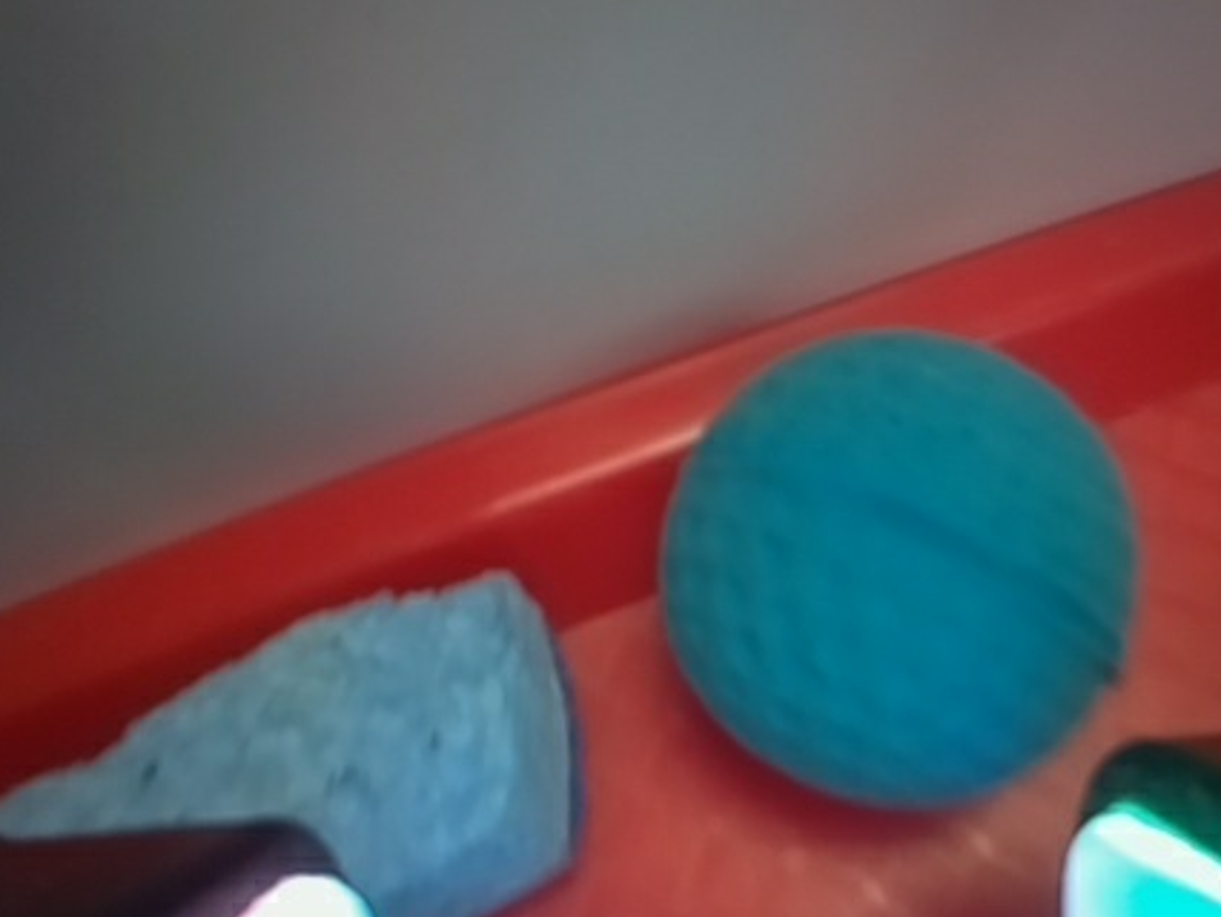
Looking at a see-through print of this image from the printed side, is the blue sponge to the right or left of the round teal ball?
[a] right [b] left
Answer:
b
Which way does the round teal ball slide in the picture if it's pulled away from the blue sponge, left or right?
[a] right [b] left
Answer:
a
